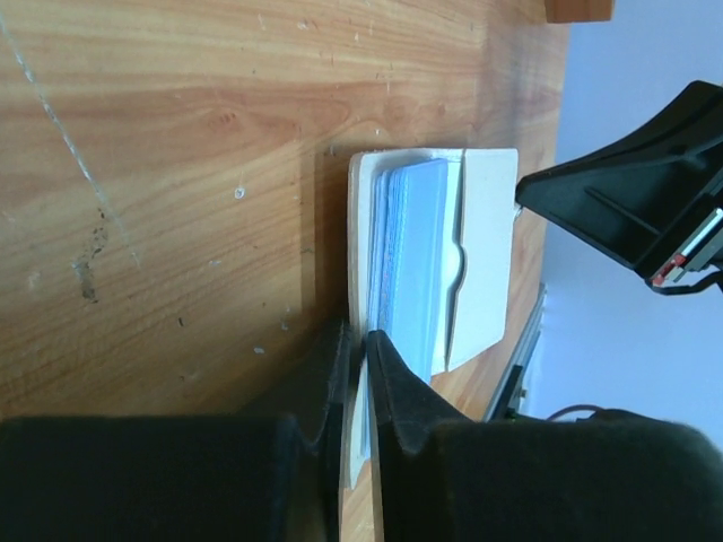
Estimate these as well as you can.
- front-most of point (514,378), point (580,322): Point (514,378).
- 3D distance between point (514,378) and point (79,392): 50.7 cm.
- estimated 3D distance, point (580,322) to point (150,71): 74.7 cm.
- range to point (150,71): 8.4 cm.
